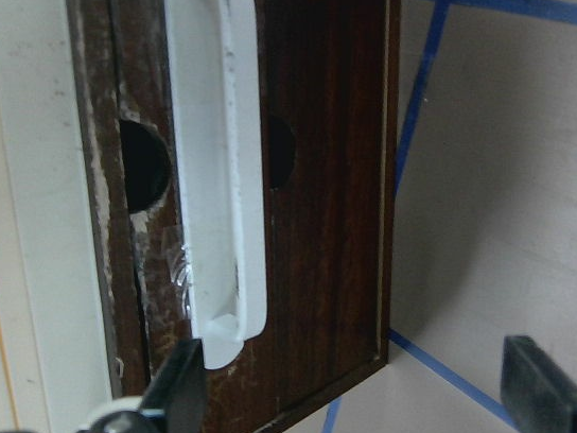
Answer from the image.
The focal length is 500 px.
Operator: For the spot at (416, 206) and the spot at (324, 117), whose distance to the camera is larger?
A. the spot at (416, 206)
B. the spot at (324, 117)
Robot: A.
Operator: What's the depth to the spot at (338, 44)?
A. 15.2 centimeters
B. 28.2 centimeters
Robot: B.
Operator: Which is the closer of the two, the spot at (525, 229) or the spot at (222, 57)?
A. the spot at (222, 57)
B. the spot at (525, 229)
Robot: A.
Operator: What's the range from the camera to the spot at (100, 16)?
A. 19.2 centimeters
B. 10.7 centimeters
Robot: A.
